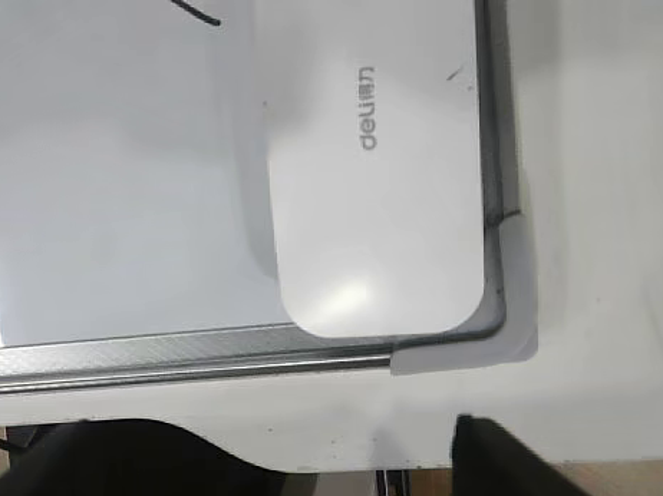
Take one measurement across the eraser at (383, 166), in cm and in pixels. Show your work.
Physical size ≈ 6.1 cm
Edge pixels: (268, 171), (480, 162)
Size in pixels = √((480 − 268)² + (171 − 162)²) = 212 px
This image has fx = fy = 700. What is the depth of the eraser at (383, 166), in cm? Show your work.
Depth = focal length × physical size / size in pixels = 700 × 6.1 / 212 = 20.1 cm
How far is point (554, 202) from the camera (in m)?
0.239
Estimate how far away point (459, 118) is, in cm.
19.9
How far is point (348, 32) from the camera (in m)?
0.201
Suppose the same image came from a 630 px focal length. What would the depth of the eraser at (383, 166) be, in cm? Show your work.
Depth = focal length × physical size / size in pixels = 630 × 6.1 / 212 = 18.1 cm
